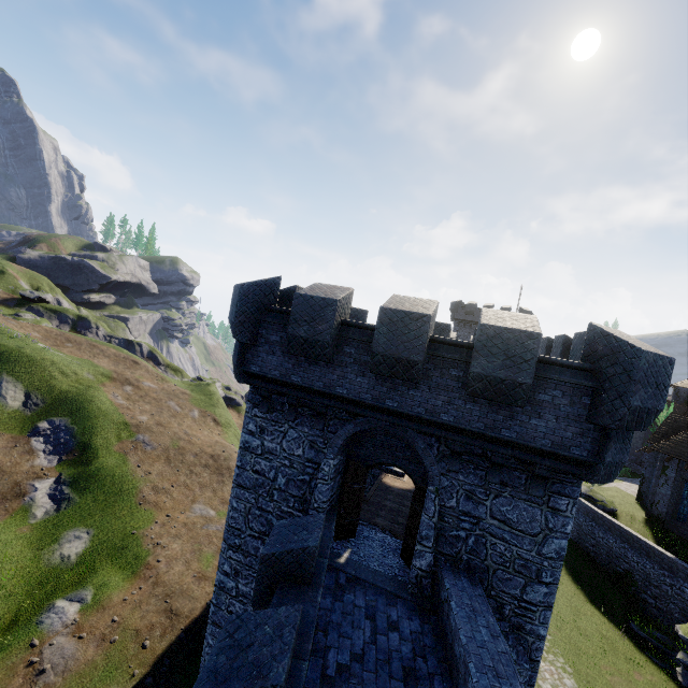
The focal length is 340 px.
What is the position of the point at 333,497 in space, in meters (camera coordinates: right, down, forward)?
(-0.33, 4.96, 11.13)

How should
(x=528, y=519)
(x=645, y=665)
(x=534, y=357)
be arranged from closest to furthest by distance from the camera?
1. (x=534, y=357)
2. (x=528, y=519)
3. (x=645, y=665)

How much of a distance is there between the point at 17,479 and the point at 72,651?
1586cm

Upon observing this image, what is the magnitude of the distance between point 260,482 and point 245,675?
666 cm

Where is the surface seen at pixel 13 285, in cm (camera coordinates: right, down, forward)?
(-5216, -924, 5428)

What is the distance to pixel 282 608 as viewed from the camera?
5891mm

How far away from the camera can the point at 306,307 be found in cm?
975

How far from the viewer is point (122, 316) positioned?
246ft

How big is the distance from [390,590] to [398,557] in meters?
1.55

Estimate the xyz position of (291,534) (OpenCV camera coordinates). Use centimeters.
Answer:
(-124, 453, 817)

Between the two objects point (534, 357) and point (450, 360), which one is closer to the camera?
point (534, 357)

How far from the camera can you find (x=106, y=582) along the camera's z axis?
19.4m

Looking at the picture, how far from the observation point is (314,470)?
1069 cm

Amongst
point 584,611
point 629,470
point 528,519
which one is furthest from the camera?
point 629,470

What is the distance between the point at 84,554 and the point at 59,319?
44.6m

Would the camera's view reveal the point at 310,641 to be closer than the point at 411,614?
Yes

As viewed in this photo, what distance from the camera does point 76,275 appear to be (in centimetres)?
6819

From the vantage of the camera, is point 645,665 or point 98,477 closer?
point 645,665

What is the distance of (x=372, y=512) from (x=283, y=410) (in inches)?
225

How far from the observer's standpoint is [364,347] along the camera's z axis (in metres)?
9.70

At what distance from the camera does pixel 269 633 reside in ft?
17.8

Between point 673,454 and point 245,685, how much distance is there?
122 ft

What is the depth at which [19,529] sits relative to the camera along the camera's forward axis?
73.0 feet
